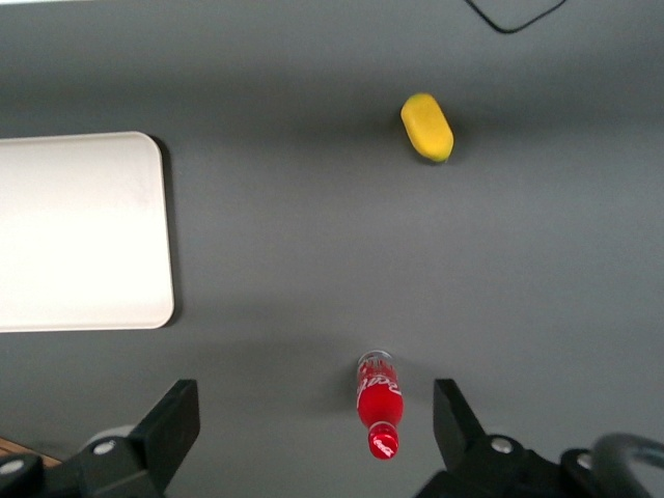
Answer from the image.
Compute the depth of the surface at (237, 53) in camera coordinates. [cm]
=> 51.7 centimeters.
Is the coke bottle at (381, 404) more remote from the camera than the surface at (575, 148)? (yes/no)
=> No.
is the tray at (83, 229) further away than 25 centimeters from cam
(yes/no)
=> Yes.
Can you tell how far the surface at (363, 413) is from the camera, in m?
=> 0.417 meters.
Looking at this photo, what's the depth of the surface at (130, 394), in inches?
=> 22.5 inches.
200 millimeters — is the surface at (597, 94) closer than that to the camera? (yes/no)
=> No.
